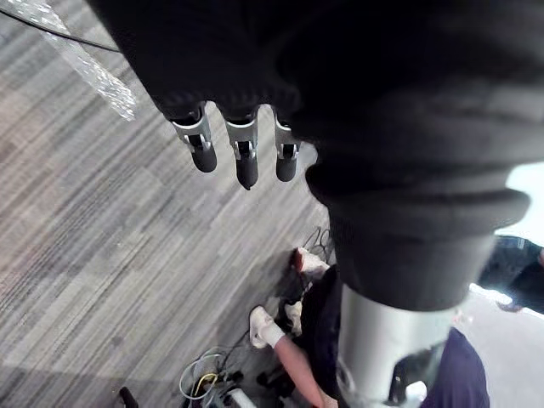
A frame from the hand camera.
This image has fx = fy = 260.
For this image, determine the depth of point (73, 91).
approx. 21.4 inches
Range to point (196, 360)?
approx. 43.8 inches
Distance of point (290, 217) from the lens?
approx. 50.7 inches
Is point (207, 65) at less than 2 inches from the camera?
no
Please tell me the depth of point (291, 318) as seen from the camera.
approx. 50.7 inches
